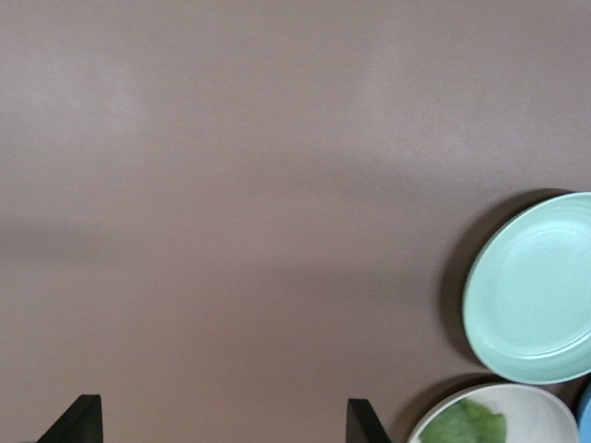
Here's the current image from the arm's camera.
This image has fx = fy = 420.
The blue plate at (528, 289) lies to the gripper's right.
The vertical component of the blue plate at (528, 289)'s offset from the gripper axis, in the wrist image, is 13 mm up.
